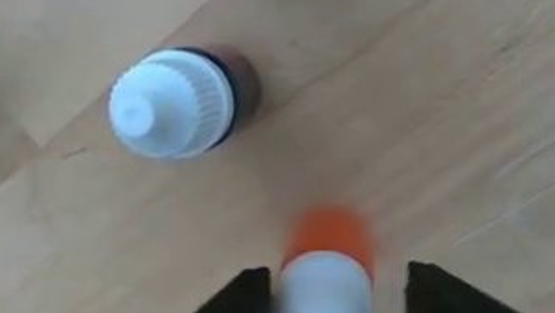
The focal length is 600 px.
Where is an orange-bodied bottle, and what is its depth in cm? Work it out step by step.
Pixel: (329, 262)
Opposite edges: (280, 293), (370, 296)
Span in the image = sqrt((370 - 280)^2 + (296 - 293)^2) = 90 px
Actual span: about 1.5 cm
Depth = focal length * actual span / span in the image = 600 * 1.5 / 90 = 10.0 cm
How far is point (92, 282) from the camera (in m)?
0.14
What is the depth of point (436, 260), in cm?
12.8
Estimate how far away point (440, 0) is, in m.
0.12
